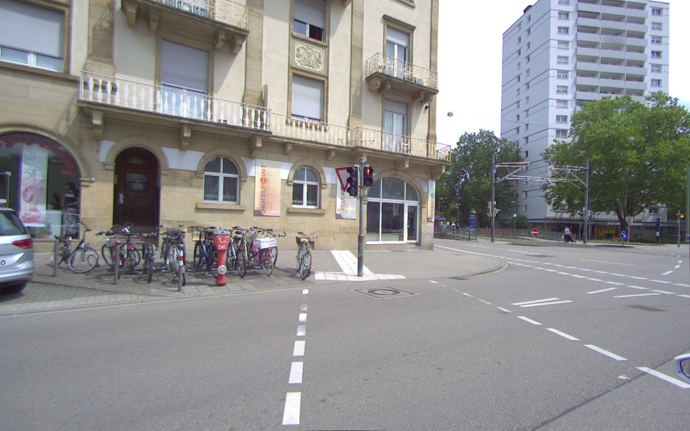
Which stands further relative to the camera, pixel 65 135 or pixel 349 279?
pixel 65 135

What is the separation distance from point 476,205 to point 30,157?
73.3 m

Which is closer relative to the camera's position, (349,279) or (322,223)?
(349,279)

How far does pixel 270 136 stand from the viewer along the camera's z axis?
1425cm

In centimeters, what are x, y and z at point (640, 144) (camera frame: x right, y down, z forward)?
(4396, -1054, 5305)

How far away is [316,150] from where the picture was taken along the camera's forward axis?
15887 millimetres

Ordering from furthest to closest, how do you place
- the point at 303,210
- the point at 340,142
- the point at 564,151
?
the point at 564,151 → the point at 340,142 → the point at 303,210

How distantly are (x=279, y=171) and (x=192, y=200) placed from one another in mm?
3648

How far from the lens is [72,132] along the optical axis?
1126 cm

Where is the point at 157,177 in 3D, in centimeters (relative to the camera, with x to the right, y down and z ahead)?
(-707, -147, 1318)

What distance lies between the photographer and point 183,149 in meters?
13.0

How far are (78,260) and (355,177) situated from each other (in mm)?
8056

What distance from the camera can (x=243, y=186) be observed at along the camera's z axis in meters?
14.1

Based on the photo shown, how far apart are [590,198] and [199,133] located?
66579 mm

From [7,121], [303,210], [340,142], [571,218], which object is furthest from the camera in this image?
[571,218]

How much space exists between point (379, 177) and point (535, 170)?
64217mm

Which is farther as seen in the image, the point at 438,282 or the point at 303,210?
the point at 303,210

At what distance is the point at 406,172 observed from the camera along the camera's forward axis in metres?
18.8

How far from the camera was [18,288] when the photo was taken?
6.67 metres

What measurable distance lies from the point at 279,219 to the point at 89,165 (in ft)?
22.1

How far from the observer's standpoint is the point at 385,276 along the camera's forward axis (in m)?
9.86

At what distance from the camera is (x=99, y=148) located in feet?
38.2

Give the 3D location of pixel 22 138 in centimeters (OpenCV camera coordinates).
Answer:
(-990, -235, 1079)
